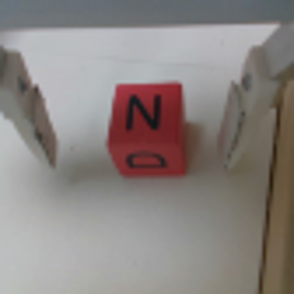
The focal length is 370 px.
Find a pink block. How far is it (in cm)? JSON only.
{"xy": [145, 134], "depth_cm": 16.6}
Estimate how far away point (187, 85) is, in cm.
22.2
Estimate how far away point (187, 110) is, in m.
0.213
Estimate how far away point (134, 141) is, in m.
0.165
